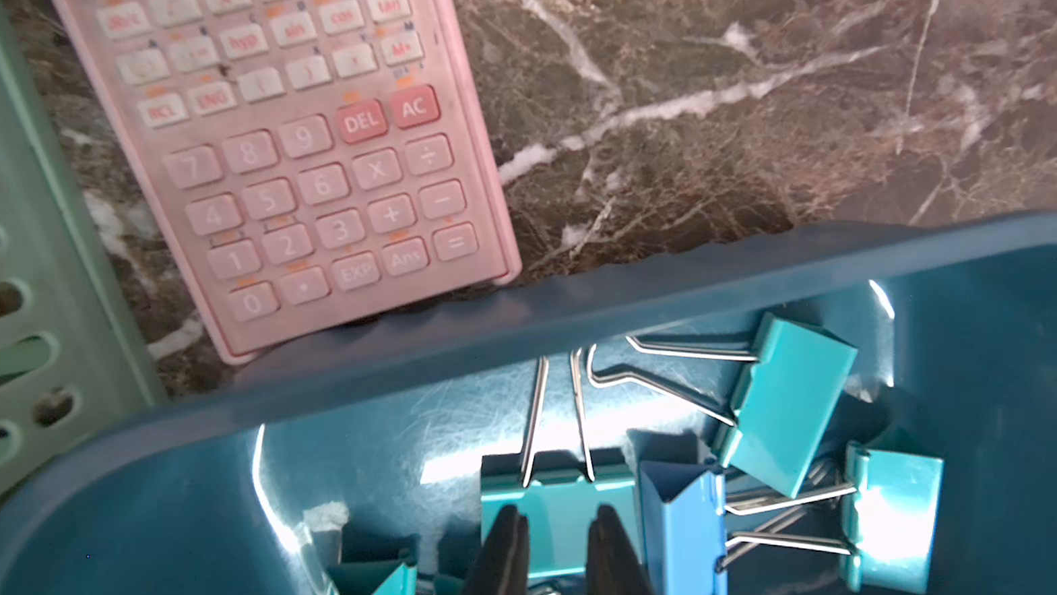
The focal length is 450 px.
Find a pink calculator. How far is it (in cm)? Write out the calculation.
Position in the image: (274, 99)
Opposite edges: (109, 121), (460, 28)
Size in pixels = √((460 − 109)² + (121 − 28)²) = 363 px
Real size ≈ 7.8 cm
Depth = focal length × real size / size in pixels = 450 × 7.8 / 363 = 9.7 cm
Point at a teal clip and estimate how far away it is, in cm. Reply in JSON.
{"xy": [556, 500], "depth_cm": 14.9}
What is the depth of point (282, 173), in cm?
10.6
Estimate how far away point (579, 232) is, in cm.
13.6
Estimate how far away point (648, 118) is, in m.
0.131
